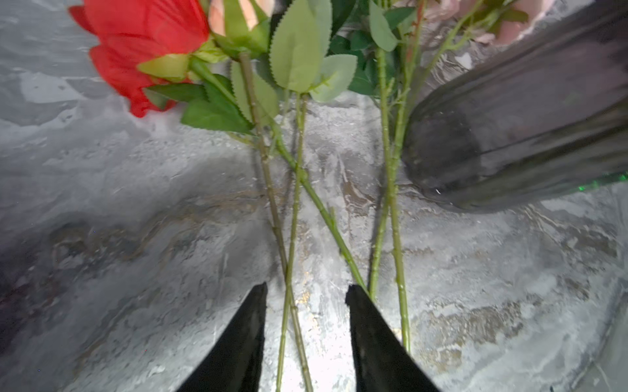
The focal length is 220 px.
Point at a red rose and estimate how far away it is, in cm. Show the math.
Pixel: (142, 30)
Opposite edges: (95, 67), (205, 15)
Apparent size = √((205 - 95)² + (67 - 15)²) = 122 px
Actual size ≈ 6.7 cm
Distance from the camera = focal length × actual size / apparent size = 220 × 6.7 / 122 = 12.1 cm
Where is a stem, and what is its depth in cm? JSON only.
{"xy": [245, 59], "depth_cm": 14.6}
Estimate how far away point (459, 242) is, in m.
0.191
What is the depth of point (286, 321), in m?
0.148
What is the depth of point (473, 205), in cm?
16.0
